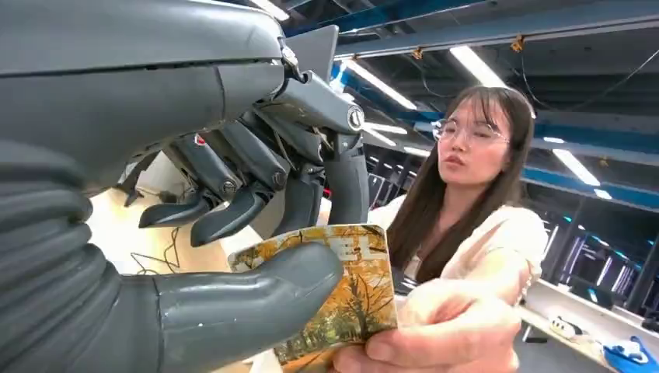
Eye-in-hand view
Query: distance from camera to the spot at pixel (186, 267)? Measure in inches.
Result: 31.3 in
